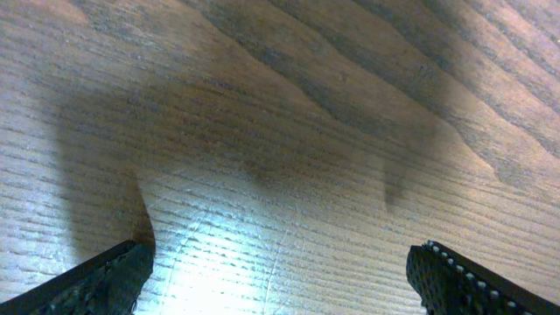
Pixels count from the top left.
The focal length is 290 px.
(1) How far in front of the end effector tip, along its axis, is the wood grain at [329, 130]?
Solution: Looking down the gripper's axis, the fingertips are behind the wood grain at [329, 130] by 1.0 in.
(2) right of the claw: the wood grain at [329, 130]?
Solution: Yes
